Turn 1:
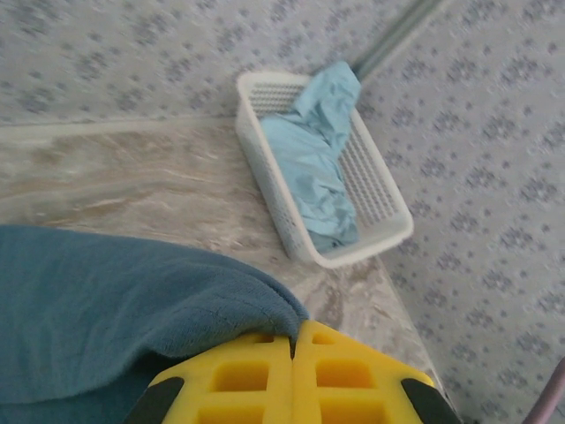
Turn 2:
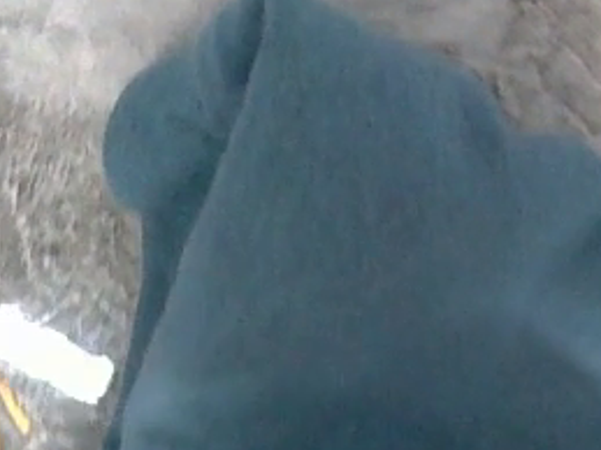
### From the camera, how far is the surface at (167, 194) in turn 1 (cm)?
52.0 cm

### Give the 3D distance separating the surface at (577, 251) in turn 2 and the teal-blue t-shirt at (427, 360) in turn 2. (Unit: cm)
2.2 cm

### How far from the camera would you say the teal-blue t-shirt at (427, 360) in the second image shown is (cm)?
10.8 cm

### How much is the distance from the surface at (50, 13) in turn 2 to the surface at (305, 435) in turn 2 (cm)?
5.8 cm

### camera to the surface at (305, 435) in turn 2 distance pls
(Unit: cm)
11.0 cm

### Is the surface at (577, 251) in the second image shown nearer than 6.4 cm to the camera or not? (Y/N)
N

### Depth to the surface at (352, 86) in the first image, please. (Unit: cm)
68.4 cm

